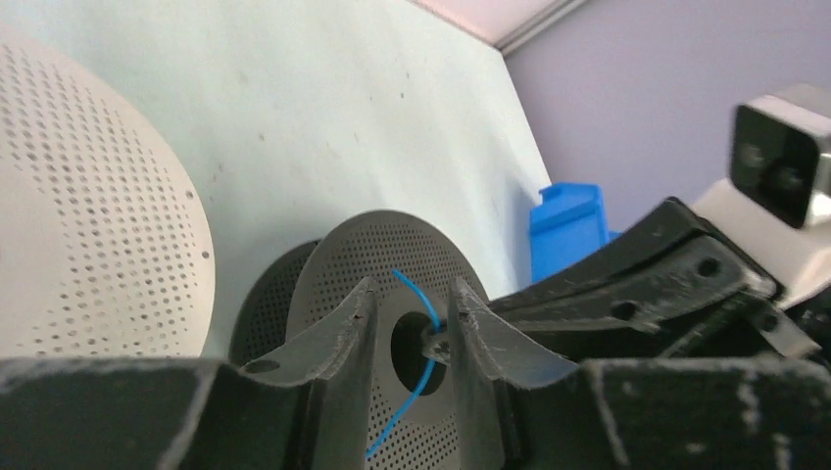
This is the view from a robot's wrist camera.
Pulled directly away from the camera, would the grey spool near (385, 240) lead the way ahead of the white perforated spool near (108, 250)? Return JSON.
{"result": "yes"}
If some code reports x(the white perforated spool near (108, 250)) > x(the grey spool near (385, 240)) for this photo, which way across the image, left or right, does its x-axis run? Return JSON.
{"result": "left"}
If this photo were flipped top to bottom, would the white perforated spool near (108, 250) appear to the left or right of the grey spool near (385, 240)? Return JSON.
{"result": "left"}
